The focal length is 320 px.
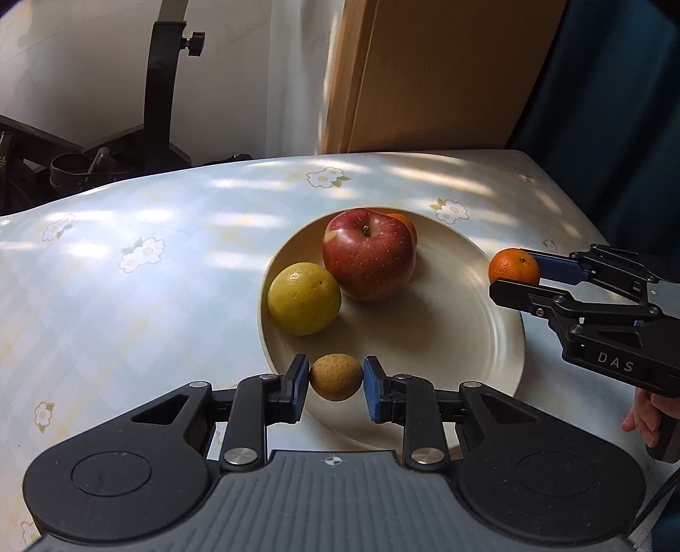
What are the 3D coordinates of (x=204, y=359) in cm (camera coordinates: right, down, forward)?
(-8.9, 4.9, 19.9)

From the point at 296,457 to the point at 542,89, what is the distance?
59.6 centimetres

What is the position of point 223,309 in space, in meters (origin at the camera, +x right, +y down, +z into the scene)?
(-0.082, 0.016, 0.223)

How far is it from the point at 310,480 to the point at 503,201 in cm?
40.1

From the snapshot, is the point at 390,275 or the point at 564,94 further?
the point at 564,94

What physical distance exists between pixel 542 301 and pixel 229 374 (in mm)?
199

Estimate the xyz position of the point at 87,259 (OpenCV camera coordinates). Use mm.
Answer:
(-231, -27, 228)

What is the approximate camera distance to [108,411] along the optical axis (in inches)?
6.46

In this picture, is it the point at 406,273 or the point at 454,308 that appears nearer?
the point at 406,273

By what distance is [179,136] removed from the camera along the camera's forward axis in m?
0.802

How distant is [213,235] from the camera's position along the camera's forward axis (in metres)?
0.261

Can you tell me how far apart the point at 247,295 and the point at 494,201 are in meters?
0.310

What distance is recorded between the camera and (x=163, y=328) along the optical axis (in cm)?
20.7

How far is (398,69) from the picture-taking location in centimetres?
30.9

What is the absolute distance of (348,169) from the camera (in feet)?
1.117

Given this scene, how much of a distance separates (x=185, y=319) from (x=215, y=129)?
2.770ft

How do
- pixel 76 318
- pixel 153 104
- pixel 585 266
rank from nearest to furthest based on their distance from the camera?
1. pixel 585 266
2. pixel 76 318
3. pixel 153 104

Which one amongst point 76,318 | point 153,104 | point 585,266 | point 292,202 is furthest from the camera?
point 153,104

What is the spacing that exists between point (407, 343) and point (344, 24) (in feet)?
1.179

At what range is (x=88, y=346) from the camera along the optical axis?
0.186m

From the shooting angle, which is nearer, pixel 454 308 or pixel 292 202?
pixel 454 308

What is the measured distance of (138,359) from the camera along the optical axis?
190mm

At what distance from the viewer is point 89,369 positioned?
0.579ft
